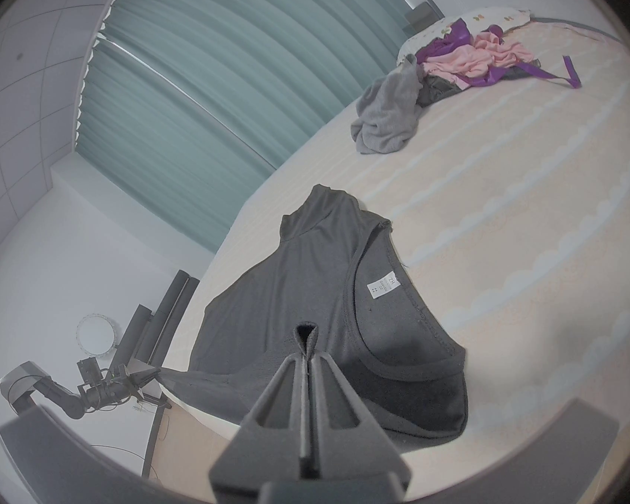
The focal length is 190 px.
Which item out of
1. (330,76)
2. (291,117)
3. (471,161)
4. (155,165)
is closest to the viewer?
(471,161)

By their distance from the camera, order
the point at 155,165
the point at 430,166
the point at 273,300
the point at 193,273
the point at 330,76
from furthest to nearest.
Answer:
the point at 193,273, the point at 155,165, the point at 330,76, the point at 273,300, the point at 430,166

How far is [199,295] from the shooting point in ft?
2.715

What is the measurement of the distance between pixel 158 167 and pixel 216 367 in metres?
2.237

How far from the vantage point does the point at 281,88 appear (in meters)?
1.187

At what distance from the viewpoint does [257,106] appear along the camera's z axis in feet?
4.205

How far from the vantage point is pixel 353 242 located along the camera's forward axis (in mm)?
254

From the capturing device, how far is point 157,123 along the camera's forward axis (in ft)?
4.123

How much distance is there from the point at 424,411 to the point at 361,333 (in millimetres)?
90

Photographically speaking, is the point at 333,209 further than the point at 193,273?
No

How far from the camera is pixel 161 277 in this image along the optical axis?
1.900m

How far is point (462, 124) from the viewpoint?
22.9cm

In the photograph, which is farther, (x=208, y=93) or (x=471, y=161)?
(x=208, y=93)

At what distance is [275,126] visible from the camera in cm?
139.9

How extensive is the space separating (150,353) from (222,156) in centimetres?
212.7

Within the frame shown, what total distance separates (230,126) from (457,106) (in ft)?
5.578

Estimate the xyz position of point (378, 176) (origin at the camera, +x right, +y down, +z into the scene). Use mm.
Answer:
(110, -130, 316)

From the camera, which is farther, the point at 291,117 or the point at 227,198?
the point at 227,198

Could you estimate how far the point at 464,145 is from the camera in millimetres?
208

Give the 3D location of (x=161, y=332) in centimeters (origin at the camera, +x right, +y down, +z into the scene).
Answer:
(-165.7, 87.5, 163.2)

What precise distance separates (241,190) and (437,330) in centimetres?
202.5

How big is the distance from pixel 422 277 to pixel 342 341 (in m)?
0.100

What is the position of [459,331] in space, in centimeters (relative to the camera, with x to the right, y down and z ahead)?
(11.0, 5.9, 12.1)
